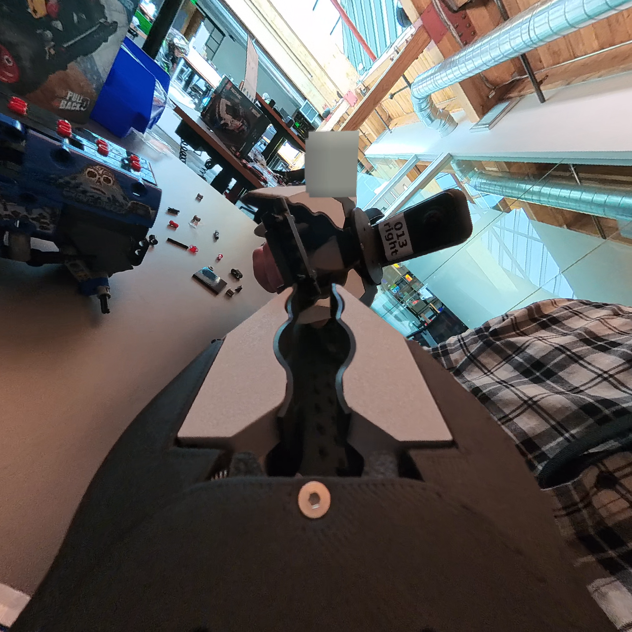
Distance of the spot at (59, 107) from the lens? 0.307 m.
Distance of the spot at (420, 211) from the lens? 0.228 m.
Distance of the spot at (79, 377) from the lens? 0.144 m.
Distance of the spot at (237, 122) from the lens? 1.460 m.
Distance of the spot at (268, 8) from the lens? 4.613 m.
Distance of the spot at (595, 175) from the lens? 2.767 m.
